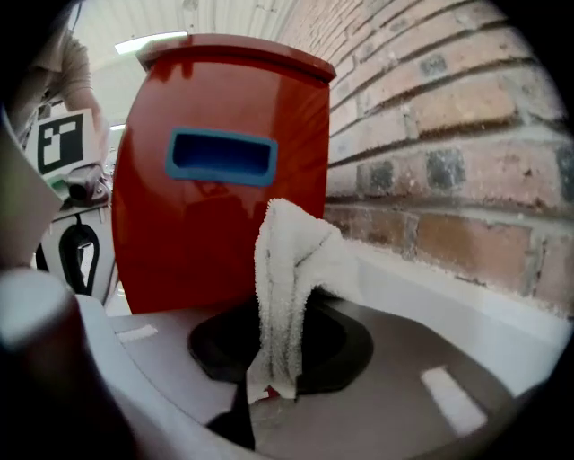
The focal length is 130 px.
In this picture, how far from the camera is the spot at x=334, y=166 (cm)?
Answer: Roughly 22.6cm from the viewpoint.
Quick one: the spot at x=362, y=262 or the white cloth near x=287, y=269, which is farther out from the camera?
Answer: The spot at x=362, y=262 is further away.
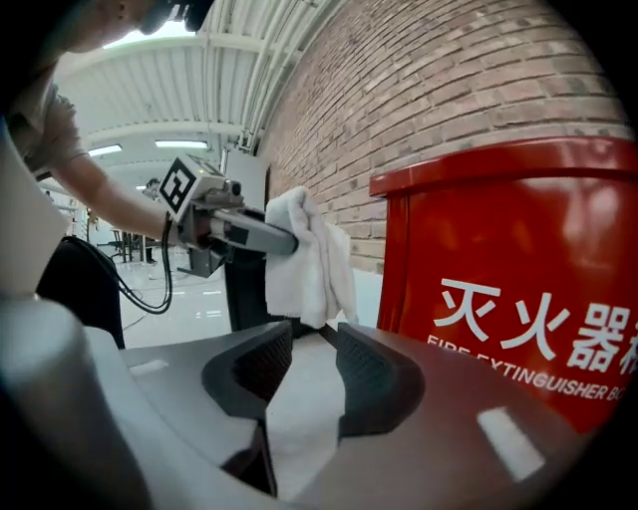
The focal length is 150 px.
In this picture, how far from the camera is the cloth near x=304, y=260 (cm)?
Answer: Roughly 18.3cm from the viewpoint.
Quick one: the spot at x=384, y=294 or the spot at x=371, y=275, which is farther out from the camera?
Answer: The spot at x=371, y=275 is further away.
